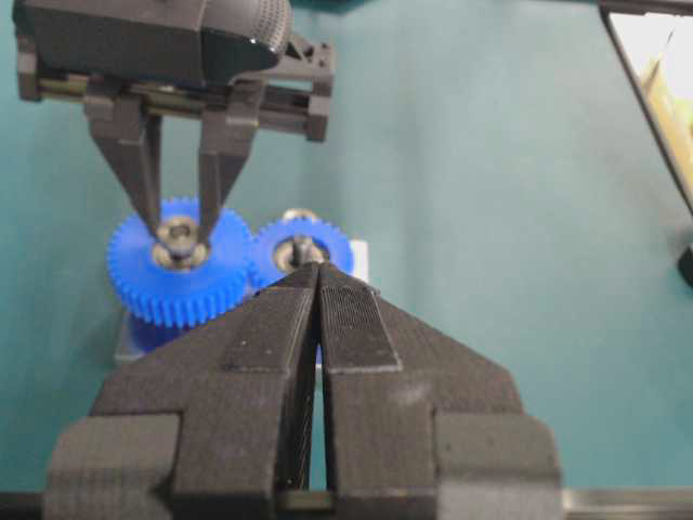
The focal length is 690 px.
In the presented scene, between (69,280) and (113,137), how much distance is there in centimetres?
14.5

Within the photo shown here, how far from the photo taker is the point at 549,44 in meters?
0.60

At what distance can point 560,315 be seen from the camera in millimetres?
414

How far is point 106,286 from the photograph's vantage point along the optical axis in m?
0.40

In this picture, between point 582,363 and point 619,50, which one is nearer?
point 582,363

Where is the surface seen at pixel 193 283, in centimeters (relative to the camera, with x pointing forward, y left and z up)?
(35.1, 7.2, -1.4)

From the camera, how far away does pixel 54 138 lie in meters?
0.48

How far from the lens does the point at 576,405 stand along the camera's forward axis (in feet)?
1.23

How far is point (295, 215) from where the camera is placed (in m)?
0.44

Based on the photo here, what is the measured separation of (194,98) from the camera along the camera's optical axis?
28.9cm

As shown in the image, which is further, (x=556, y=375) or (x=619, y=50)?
(x=619, y=50)

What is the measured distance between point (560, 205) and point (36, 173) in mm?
354

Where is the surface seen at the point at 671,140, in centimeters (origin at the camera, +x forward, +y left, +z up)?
(52.9, -26.0, 8.9)

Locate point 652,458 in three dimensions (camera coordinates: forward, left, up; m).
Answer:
(0.358, -0.166, -0.106)

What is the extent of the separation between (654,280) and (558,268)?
0.06 m

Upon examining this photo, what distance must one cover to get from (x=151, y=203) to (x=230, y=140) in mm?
61

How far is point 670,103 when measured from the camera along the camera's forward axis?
1.835 ft

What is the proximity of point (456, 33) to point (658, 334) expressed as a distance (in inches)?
12.66

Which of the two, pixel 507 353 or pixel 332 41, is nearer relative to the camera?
pixel 507 353

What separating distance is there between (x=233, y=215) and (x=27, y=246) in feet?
0.44

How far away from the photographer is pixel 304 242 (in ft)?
1.20
